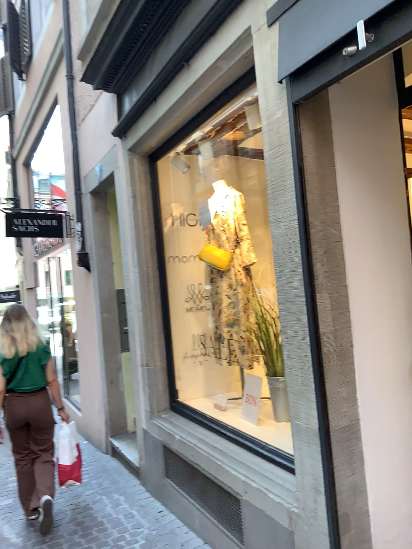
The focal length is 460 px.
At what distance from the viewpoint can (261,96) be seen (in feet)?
6.28

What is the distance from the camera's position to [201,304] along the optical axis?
383 centimetres

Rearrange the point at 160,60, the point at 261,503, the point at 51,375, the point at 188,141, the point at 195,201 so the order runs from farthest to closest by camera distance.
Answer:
the point at 195,201 > the point at 51,375 > the point at 188,141 > the point at 160,60 > the point at 261,503

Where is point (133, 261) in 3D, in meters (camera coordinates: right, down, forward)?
(-0.58, -0.09, 3.59)

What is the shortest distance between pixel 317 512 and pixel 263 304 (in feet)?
4.81

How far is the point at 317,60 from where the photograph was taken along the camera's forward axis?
1598 mm

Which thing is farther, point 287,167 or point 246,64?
point 246,64

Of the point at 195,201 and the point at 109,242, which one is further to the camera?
the point at 109,242

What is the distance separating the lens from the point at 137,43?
303 cm

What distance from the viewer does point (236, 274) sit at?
331cm

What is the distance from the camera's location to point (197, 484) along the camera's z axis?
9.48 ft

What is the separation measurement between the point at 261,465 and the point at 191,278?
179cm

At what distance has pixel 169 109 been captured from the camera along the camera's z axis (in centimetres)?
283

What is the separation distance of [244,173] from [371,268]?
2.66 m

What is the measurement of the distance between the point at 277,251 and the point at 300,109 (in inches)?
22.6

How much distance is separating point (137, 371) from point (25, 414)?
33.9 inches

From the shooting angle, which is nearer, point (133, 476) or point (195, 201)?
point (195, 201)

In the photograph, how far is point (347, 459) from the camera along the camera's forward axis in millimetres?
1836

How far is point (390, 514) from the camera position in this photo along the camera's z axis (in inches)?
75.3

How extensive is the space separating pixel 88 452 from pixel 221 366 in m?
1.99

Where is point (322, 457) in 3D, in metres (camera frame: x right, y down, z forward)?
(0.45, 0.72, 1.80)

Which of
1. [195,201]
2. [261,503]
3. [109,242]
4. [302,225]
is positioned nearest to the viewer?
[302,225]

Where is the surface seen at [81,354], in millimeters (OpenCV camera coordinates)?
(-1344, 869, 4914)
